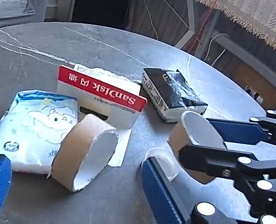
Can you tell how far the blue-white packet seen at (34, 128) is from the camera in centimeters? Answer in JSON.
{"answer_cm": 15.5}
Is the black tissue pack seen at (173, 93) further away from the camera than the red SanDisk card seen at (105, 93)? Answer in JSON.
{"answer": true}
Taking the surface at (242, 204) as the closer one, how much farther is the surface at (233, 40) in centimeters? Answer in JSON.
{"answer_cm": 89.4}
